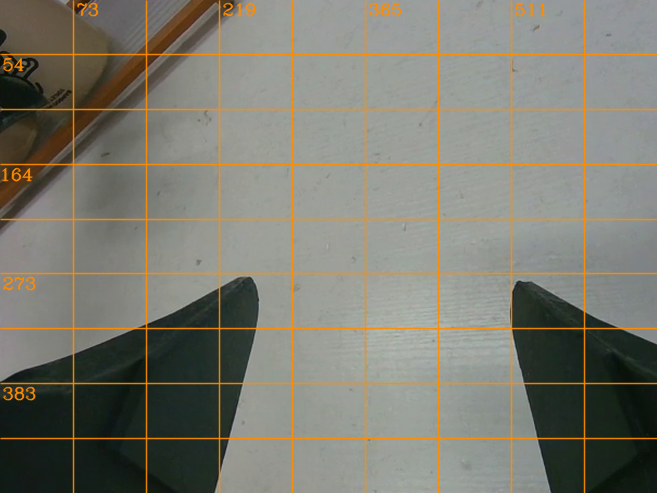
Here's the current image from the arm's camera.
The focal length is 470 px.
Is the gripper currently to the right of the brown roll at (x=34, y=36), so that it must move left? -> Yes
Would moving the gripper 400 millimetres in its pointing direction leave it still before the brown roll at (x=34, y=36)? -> No
